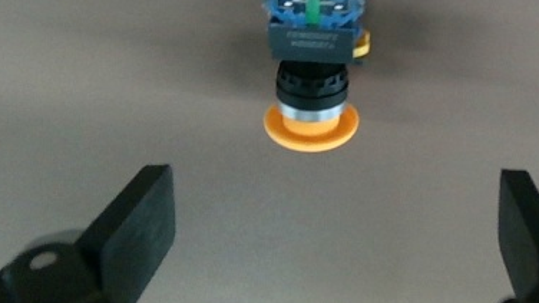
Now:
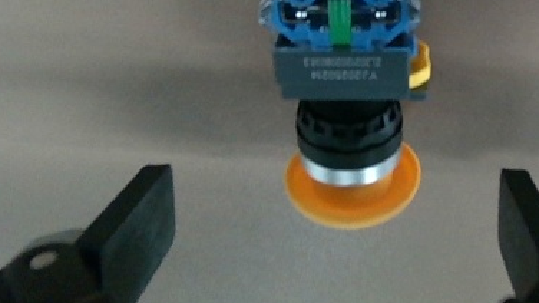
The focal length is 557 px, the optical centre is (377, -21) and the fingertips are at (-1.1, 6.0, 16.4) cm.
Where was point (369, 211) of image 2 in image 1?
[322, 140]
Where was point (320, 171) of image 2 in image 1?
[290, 111]
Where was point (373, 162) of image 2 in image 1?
[327, 107]
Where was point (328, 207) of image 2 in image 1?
[294, 137]
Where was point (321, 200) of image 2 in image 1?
[289, 131]
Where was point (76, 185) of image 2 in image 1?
[92, 116]
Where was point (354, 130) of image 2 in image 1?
[315, 83]
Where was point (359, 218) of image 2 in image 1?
[315, 145]
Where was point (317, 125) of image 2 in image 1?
[291, 79]
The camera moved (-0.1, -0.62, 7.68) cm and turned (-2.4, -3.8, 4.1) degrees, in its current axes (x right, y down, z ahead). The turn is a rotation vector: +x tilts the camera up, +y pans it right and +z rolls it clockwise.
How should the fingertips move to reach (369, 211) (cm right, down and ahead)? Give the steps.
Match in image 1: (322, 140)
Lens distortion: small
Corrected for the turn = (322, 140) rotated by (2.4, 3.8, -4.1) degrees = (370, 117)
Parallax in y = 117 - 211 = -94 px
Pixels from centre = 117 - (-21) = 138 px
Depth = (focal length × move down - pixels from centre × move ahead) / parallax = (557 × (-0.62) - 138 × 7.68) / (-94) = (-345.34 - 1059.84) / (-94) = -1405.18 / (-94) = 14.9 cm
Right of the camera = (x - centre x) × depth / focal length = (369 - 377) × 14.9 / 557 = -0.2 cm
Down from the camera = (y - centre y) × depth / focal length = (211 - (-21)) × 14.9 / 557 = 6.2 cm
From the fingertips = (right, down, depth) - fingertips = (-0.2, 6.2, 14.9) - (-1.1, 6.0, 16.4) = (0.9, 0.2, -1.5) cm
Is that point where the fingertips would close? yes
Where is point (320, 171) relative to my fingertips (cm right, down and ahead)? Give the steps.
Match in image 1: (290, 111)
Lens distortion: small
Corrected for the turn = (290, 111) rotated by (2.4, 3.8, -4.1) degrees = (337, 90)
Parallax in y = 90 - 171 = -81 px
Pixels from centre = 90 - (-21) = 111 px
Depth = (focal length × move down - pixels from centre × move ahead) / parallax = (557 × (-0.62) - 111 × 7.68) / (-81) = (-345.34 - 852.48) / (-81) = -1197.82 / (-81) = 14.8 cm
Right of the camera = (x - centre x) × depth / focal length = (320 - 377) × 14.8 / 557 = -1.5 cm
Down from the camera = (y - centre y) × depth / focal length = (171 - (-21)) × 14.8 / 557 = 5.1 cm
From the fingertips = (right, down, depth) - fingertips = (-1.5, 5.1, 14.8) - (-1.1, 6.0, 16.4) = (-0.4, -0.9, -1.6) cm
Is that point where the fingertips would close? maybe
